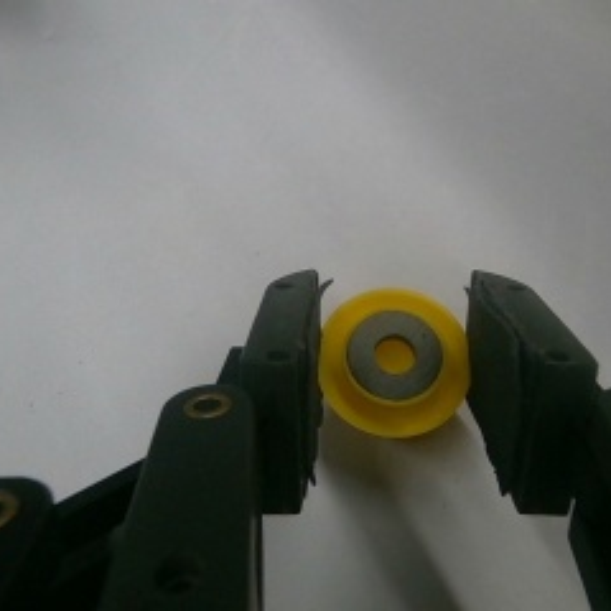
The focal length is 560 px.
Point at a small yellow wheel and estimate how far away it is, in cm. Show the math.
Pixel: (393, 375)
Edge pixels: (394, 288), (394, 436)
Size in the image = 436 - 288 = 148 px
Real size ≈ 2.4 cm
Depth = focal length · real size / size in the image = 560 · 2.4 / 148 = 9.1 cm
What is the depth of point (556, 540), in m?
0.103
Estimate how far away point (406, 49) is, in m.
0.177
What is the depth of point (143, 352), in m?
0.122
